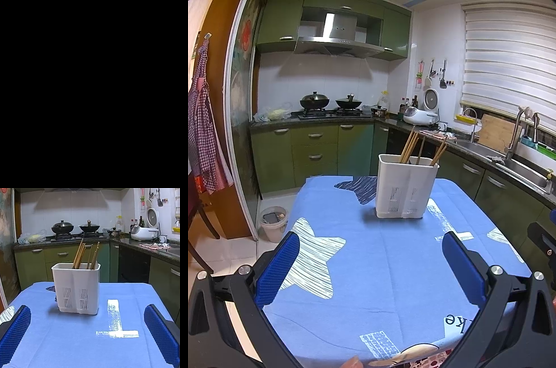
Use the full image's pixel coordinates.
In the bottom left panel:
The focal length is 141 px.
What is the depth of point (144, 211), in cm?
179.2
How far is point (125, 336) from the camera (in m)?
0.34
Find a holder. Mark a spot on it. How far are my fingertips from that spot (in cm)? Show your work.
Where the fingertips would meet: pixel (86, 307), depth ≈ 12.9 cm
Holder: pixel (76, 288), depth ≈ 42.0 cm
Forward = object depth − fingertip depth = 42.0 − 12.9 = 29.1 cm
Right of the fingertips ≈ -2.8 cm
Down from the fingertips ≈ 2.3 cm
Distance = √(forward² + right² + down²) = √(29.1² + (-2.8)² + 2.3²) = 29.3 cm
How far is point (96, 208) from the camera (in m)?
2.23
